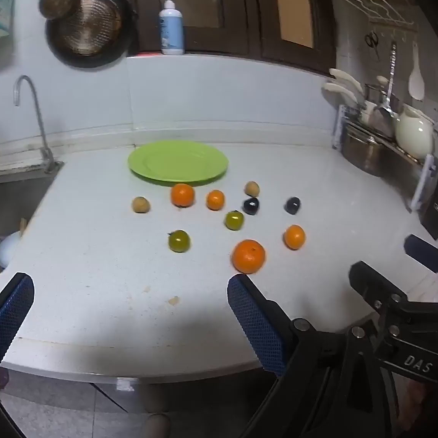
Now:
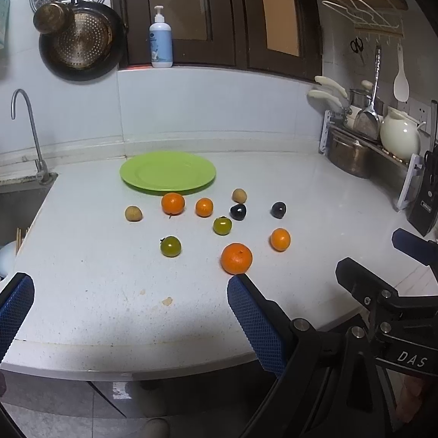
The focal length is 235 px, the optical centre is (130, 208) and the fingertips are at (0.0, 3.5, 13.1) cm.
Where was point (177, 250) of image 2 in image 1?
[186, 245]
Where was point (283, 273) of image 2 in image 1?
[297, 273]
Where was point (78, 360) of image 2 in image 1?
[75, 361]
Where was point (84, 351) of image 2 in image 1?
[82, 352]
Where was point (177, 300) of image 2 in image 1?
[184, 300]
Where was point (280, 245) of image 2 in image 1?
[295, 243]
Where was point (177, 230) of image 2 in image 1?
[186, 223]
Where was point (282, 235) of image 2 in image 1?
[297, 232]
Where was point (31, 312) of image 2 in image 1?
[31, 312]
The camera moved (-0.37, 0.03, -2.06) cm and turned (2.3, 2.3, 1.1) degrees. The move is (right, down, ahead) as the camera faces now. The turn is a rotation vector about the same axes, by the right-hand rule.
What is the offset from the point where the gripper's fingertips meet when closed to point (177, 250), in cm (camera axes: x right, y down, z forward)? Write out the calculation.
Match in image 1: (186, 245)
Lens distortion: small
Corrected for the turn = (186, 245) rotated by (-2.3, -2.3, -1.1) degrees = (177, 253)
Disparity in y = 253 − 250 = 3 px, too small to triangulate
Estimated depth ≈ 30.8 cm
Right of the camera ≈ 6.3 cm
Down from the camera ≈ 5.8 cm
From the fingertips = (right, down, depth) − fingertips = (6.3, 5.8, 30.8) − (0.0, 3.5, 13.1) = (6.3, 2.3, 17.7) cm
Would closing now pinch that exact spot? no
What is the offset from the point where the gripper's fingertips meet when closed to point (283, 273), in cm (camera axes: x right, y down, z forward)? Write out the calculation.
Match in image 1: (297, 273)
Lens distortion: too large to triangulate
Estimated depth ≈ 26.1 cm
Right of the camera ≈ 20.7 cm
Down from the camera ≈ 8.9 cm
From the fingertips = (right, down, depth) − fingertips = (20.7, 8.9, 26.1) − (0.0, 3.5, 13.1) = (20.7, 5.4, 13.0) cm
Would closing now pinch that exact spot? no
